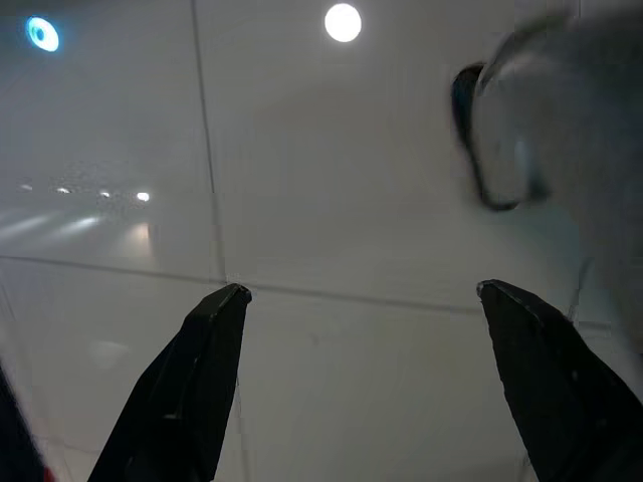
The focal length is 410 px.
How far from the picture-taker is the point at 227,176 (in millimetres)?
664

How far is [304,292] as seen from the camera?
0.702 meters

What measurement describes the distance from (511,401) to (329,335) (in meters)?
0.650

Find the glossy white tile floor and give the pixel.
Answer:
(331, 202)

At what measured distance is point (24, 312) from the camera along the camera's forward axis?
0.883 metres

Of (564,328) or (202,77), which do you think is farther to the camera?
(202,77)

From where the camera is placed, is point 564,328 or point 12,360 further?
point 12,360

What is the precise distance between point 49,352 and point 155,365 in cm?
103.6

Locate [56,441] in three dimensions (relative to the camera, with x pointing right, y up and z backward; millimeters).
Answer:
(-660, -496, -1002)

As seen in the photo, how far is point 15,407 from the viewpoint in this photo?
0.979 metres

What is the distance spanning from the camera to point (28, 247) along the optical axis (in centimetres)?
83.6

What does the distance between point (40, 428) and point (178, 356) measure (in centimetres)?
121.6

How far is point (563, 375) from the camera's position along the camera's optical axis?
0.239 ft

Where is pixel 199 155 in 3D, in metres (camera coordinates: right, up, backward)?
(-0.204, 0.138, -0.666)

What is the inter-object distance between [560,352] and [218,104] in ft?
2.086

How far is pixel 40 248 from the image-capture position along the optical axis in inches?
32.78

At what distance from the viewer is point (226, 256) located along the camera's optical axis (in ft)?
2.345
